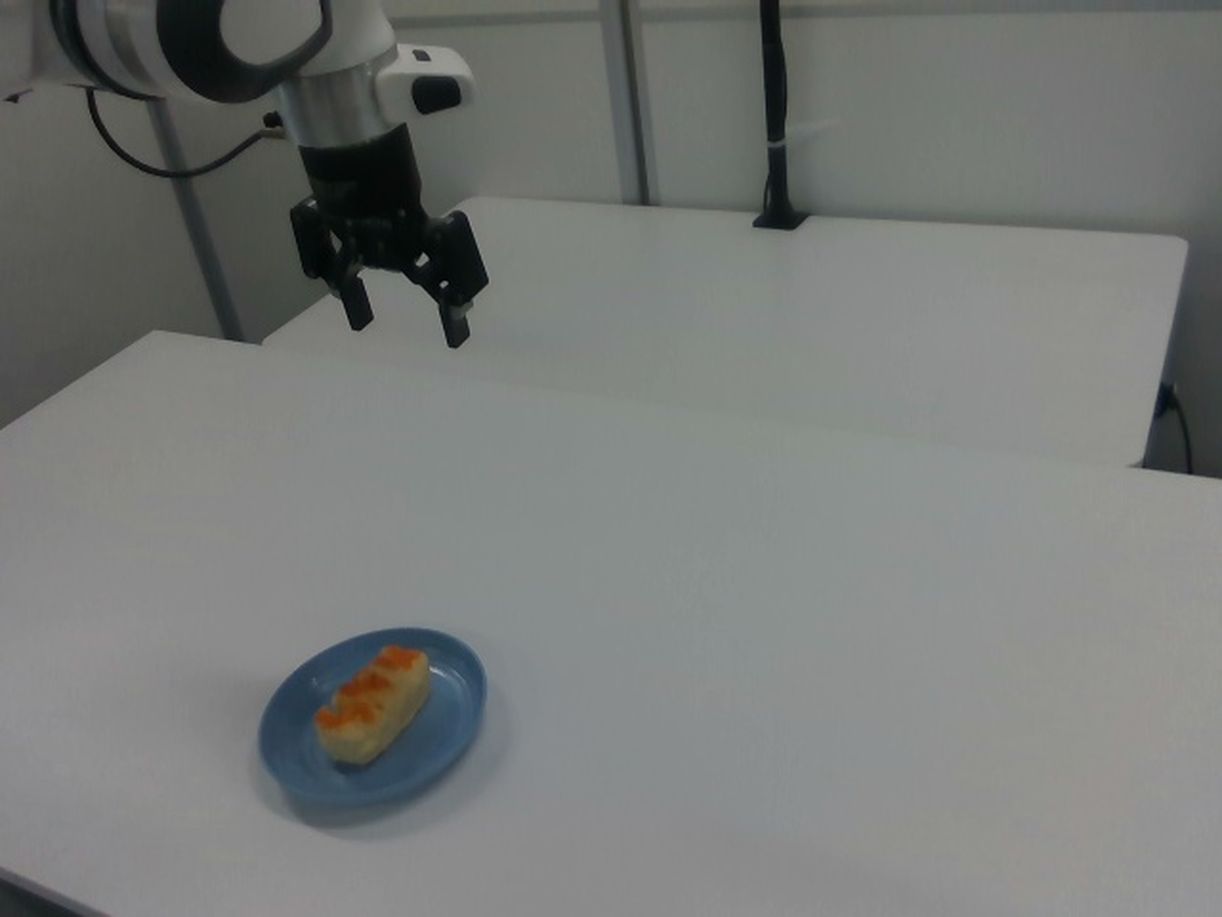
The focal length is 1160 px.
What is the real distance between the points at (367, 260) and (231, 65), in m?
0.219
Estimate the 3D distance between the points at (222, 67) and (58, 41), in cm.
11.6
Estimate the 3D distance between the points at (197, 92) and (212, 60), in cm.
2.4
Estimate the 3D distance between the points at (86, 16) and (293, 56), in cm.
11.5
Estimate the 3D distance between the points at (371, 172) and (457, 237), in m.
0.073
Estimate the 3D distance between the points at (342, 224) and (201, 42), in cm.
21.5
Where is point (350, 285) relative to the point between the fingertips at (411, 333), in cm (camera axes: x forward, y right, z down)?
-0.5, -4.6, -3.6
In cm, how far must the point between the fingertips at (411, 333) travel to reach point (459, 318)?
6.2
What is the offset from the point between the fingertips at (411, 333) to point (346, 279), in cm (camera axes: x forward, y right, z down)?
-1.7, -4.6, -3.9
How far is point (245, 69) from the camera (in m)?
0.654
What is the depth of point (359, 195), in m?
0.784
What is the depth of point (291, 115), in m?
0.752
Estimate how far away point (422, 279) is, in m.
0.829
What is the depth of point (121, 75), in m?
0.676
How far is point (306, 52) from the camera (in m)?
0.689
